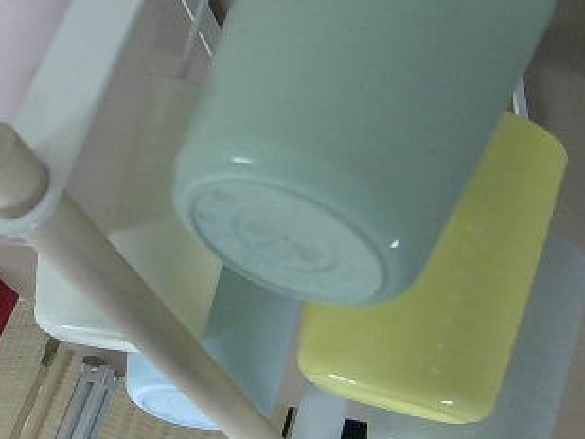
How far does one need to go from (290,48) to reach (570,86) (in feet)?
0.722

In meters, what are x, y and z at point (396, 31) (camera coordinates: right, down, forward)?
(0.021, -0.038, 0.176)

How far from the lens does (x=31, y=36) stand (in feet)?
0.703

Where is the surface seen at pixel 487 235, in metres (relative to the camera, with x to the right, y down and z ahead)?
(0.052, 0.004, 0.245)

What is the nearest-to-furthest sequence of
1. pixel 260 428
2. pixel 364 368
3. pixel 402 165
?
1. pixel 402 165
2. pixel 364 368
3. pixel 260 428

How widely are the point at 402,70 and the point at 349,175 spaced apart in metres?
0.025

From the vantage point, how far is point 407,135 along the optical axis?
6.77 inches

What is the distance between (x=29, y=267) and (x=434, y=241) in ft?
2.045

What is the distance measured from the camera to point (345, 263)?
0.183m

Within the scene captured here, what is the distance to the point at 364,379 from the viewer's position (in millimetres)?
242

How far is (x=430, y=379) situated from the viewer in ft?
0.787

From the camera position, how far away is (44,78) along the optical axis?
0.185m

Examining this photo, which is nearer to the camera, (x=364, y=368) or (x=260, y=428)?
(x=364, y=368)

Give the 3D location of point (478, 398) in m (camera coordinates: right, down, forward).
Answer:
(0.049, 0.047, 0.246)

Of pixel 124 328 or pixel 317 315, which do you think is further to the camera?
pixel 317 315

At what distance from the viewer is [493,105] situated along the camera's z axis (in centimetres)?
19.2

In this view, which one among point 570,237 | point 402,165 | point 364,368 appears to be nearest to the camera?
point 402,165

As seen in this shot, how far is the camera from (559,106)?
1.241ft

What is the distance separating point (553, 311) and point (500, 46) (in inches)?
5.62

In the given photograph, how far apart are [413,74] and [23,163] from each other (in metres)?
0.078

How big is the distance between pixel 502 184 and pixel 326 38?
0.093 m

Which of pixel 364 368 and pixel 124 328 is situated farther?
pixel 364 368

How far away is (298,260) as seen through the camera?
0.628 feet
